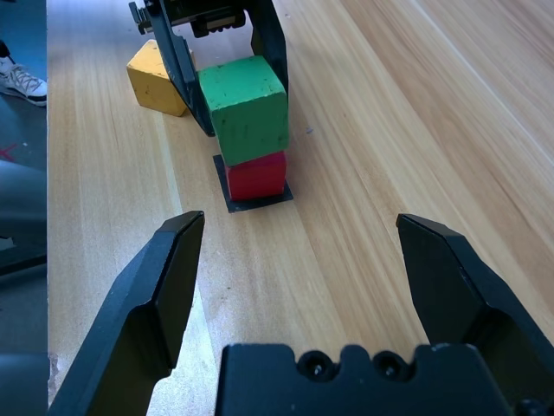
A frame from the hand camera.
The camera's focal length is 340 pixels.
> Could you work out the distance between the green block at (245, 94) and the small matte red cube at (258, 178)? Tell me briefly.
I'd say 70 mm.
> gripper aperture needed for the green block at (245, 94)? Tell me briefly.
About 40 mm.
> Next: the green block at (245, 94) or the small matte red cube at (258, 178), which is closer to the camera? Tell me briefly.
The green block, by the look of it.
